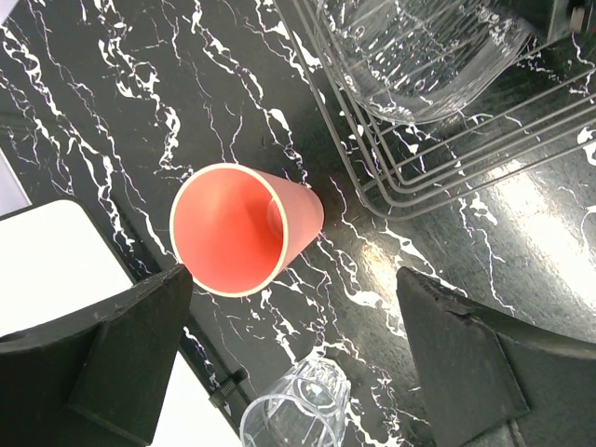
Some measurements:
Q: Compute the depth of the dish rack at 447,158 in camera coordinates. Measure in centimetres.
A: 30.1
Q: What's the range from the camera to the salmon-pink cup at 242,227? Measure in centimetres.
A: 32.5
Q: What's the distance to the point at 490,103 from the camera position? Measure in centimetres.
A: 28.6
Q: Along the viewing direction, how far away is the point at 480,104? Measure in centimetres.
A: 28.8
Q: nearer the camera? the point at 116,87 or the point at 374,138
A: point at 374,138
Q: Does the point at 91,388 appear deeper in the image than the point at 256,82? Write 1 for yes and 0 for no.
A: 0
